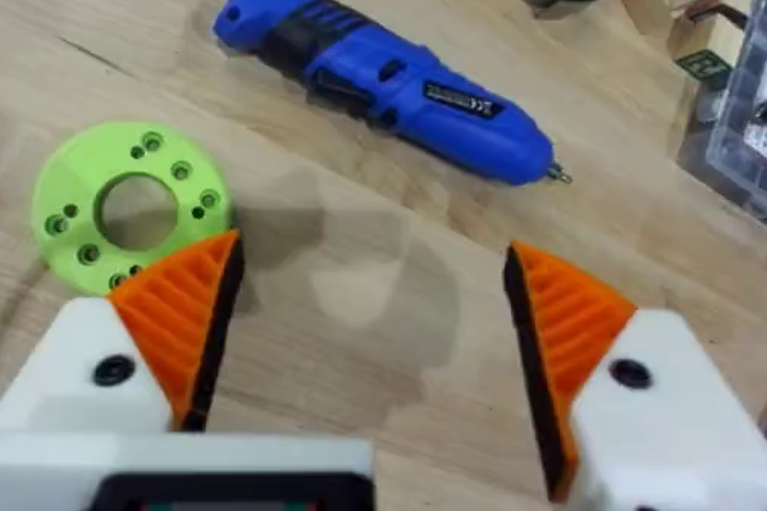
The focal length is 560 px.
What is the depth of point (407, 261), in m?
0.334
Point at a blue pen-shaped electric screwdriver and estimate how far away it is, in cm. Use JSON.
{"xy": [357, 66], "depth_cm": 28.6}
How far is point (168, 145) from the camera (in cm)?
26.9
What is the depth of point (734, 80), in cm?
39.2
